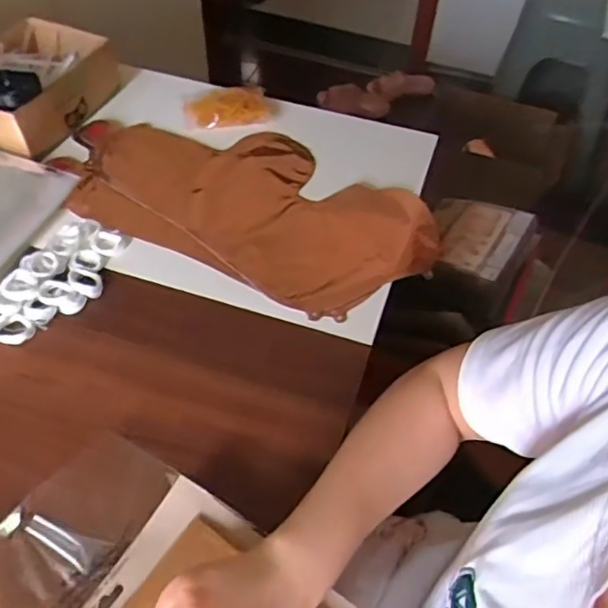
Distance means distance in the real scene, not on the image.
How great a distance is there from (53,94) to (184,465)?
1.520 ft

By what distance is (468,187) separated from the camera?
63.41 inches

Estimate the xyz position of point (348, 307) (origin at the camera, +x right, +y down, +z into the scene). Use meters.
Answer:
(0.045, 0.003, 0.592)

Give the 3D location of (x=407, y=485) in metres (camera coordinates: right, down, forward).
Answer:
(0.074, 0.131, 0.423)

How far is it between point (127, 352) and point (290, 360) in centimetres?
15.1

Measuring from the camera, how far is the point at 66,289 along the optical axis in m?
0.57

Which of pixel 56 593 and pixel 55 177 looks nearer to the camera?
pixel 56 593

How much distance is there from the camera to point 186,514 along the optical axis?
43.0 cm

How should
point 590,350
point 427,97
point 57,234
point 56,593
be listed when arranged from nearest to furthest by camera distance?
point 590,350 < point 56,593 < point 57,234 < point 427,97

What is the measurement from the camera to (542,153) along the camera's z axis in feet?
5.47

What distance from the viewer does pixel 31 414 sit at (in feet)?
1.66

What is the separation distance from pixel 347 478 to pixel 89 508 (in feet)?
0.68

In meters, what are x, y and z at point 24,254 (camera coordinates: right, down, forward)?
(-0.287, -0.050, 0.605)

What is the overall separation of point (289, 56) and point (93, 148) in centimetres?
215.9

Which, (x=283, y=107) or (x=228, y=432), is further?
(x=283, y=107)

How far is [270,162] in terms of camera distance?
0.72 meters

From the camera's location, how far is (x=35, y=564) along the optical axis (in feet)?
1.29

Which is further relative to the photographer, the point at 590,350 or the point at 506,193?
the point at 506,193

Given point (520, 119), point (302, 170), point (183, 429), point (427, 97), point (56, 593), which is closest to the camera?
point (56, 593)

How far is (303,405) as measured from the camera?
0.52 m

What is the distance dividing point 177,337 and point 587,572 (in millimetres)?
395

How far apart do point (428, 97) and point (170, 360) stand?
2.09m

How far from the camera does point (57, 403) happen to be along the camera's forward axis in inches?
20.16
